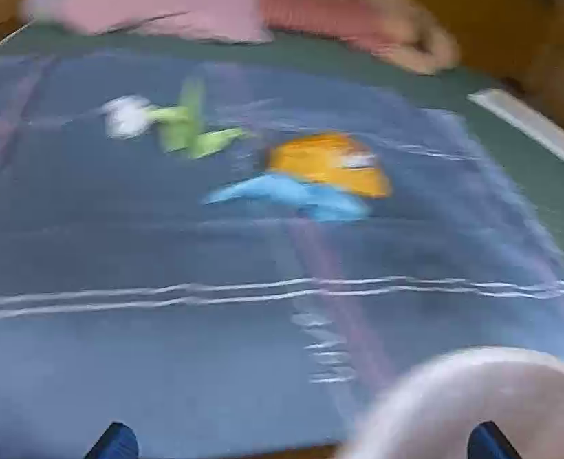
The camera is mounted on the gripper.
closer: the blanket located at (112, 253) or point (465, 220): blanket located at (112, 253)
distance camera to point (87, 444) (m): 0.217
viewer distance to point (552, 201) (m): 0.729
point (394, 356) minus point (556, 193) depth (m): -0.465
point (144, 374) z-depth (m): 0.260
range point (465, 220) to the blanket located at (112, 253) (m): 0.434
